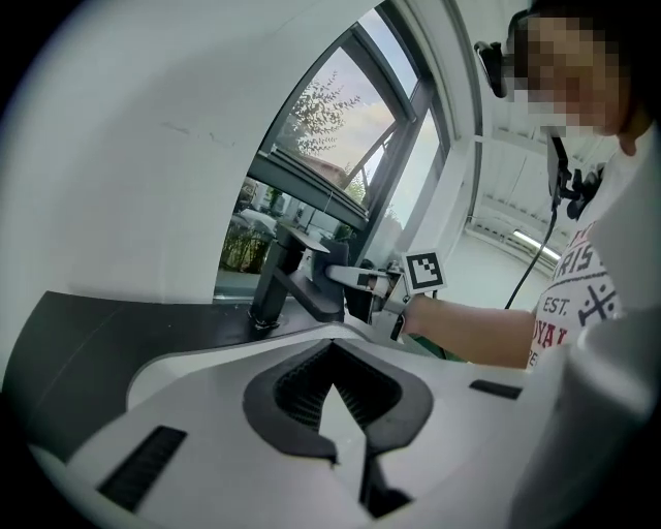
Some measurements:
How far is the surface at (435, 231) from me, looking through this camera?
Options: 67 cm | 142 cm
142 cm

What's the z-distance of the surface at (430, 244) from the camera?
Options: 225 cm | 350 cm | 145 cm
145 cm

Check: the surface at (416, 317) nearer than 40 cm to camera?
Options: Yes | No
Yes

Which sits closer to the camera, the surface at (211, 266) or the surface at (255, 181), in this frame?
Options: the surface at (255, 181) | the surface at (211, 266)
the surface at (211, 266)

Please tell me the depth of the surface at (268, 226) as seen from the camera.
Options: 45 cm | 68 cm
68 cm

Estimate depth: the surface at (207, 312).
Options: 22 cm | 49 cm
22 cm

